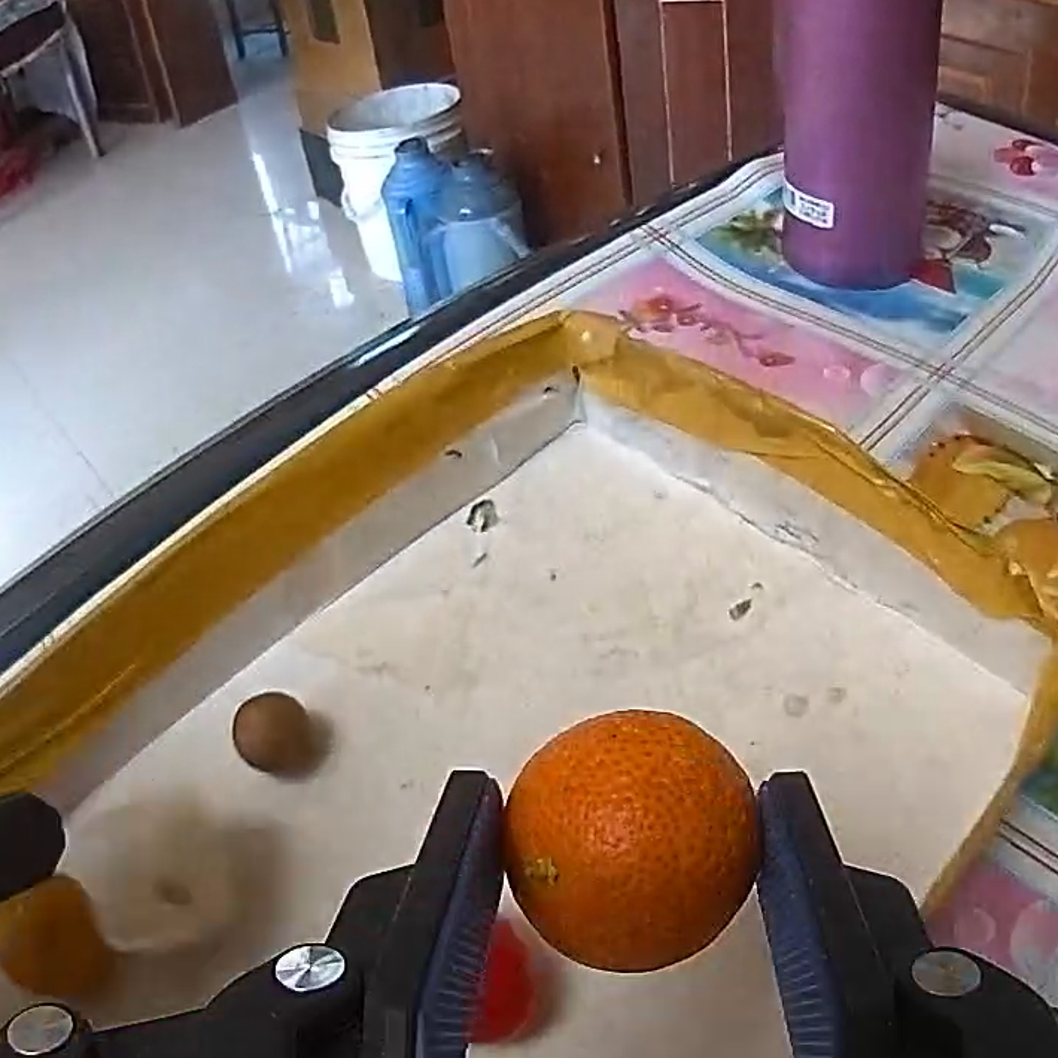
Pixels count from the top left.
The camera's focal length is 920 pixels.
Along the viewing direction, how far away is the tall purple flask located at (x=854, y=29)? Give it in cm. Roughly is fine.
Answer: approximately 29 centimeters
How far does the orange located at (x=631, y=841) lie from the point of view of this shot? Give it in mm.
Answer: approximately 101 millimeters
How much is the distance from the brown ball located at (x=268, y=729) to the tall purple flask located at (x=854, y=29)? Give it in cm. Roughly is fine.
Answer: approximately 31 centimeters
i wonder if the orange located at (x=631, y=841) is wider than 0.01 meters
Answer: yes
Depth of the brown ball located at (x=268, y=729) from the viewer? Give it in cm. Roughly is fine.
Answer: approximately 22 centimeters
